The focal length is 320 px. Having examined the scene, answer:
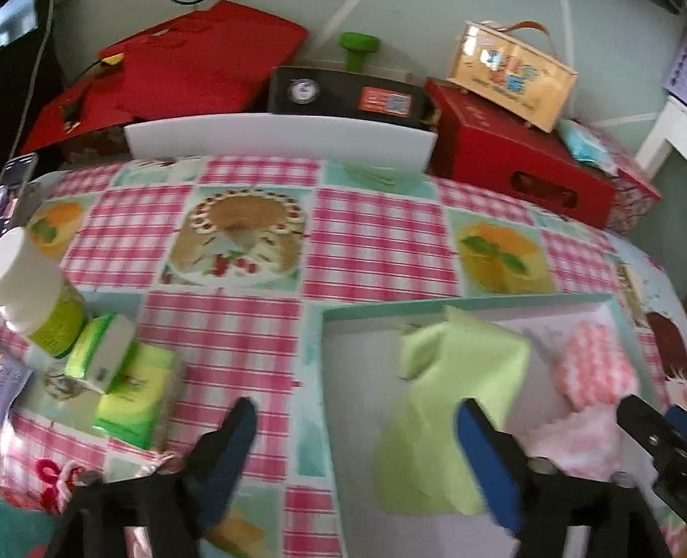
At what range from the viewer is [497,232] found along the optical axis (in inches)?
11.45

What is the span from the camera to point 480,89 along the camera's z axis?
437 millimetres

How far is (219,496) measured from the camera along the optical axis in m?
0.062

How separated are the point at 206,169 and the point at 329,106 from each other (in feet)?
0.497

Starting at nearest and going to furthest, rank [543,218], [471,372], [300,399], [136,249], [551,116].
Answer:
[471,372] → [300,399] → [136,249] → [543,218] → [551,116]

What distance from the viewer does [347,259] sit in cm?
24.7

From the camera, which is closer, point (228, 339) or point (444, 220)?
point (228, 339)

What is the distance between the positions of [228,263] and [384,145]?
230 millimetres

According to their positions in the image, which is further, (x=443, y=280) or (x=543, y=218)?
(x=543, y=218)

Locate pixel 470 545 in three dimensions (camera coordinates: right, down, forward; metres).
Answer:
(0.075, 0.154, 0.125)

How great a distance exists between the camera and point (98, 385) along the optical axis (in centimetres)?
13.0

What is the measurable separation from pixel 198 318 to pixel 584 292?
0.320m

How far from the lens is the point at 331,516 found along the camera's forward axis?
0.137m

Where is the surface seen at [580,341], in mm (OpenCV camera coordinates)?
(196, 45, 205)

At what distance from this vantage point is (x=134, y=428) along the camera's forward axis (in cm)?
13.3

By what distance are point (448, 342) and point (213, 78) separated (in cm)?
36.6

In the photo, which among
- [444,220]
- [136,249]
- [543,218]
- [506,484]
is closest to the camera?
[506,484]

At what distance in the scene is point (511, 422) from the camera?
6.95 inches

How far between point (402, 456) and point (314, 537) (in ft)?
0.229

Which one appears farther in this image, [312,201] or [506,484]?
[312,201]

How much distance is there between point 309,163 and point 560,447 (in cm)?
32.6

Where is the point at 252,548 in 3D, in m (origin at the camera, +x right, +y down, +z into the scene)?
(-0.052, 0.143, 0.120)

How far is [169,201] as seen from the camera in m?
0.267
